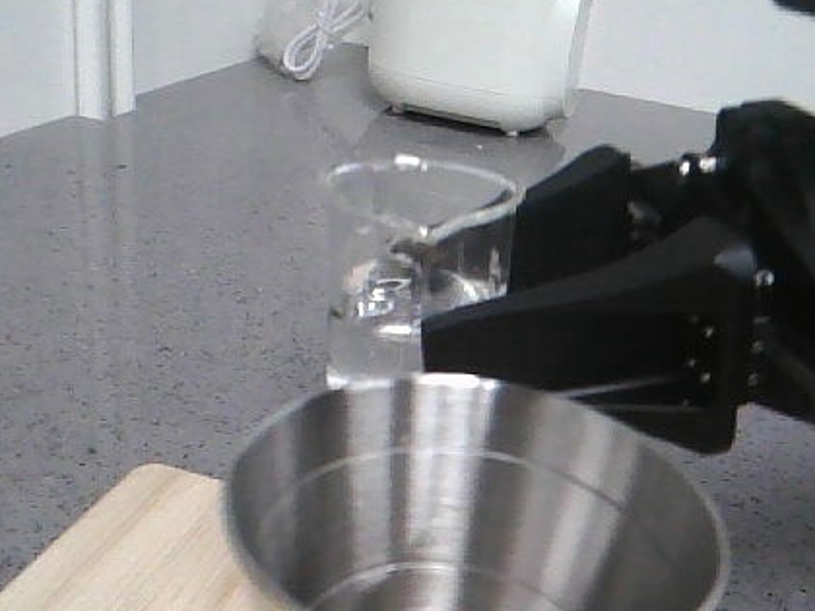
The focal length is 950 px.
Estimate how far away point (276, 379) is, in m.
0.46
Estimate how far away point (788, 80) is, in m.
1.23
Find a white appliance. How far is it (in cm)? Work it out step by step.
Pixel: (476, 43)
Edges: (369, 55), (581, 55)
Size in pixels = 581 − 369 = 212 px
Real size ≈ 21.2 cm
Depth = focal length × real size ÷ size in pixels = 950 × 21.2 ÷ 212 = 95.0 cm
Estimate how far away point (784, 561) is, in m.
0.39
